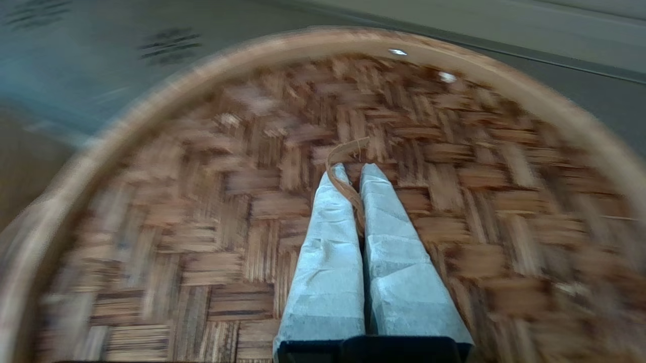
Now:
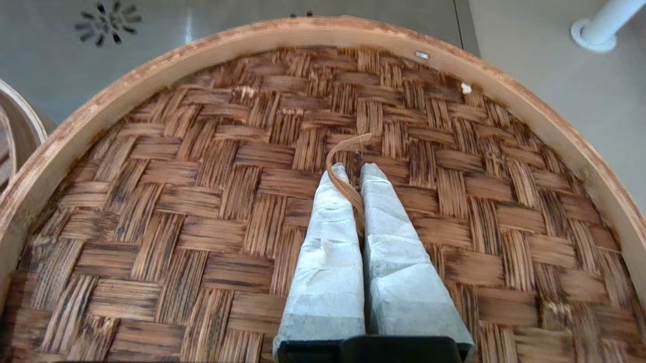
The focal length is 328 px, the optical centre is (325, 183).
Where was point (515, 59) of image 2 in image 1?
out of view
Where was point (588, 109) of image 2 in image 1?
out of view
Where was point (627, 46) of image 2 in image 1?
out of view
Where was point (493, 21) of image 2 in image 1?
out of view
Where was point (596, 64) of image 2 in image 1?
out of view
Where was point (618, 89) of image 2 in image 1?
out of view
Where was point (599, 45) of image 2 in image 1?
out of view
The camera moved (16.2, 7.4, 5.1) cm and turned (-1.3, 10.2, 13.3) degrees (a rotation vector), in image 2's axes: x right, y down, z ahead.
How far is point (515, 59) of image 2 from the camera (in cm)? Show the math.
In image 1: out of view, so can't triangulate
Depth ~ 41.4 cm
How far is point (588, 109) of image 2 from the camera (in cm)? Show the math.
In image 1: out of view, so can't triangulate
Depth ~ 38.0 cm
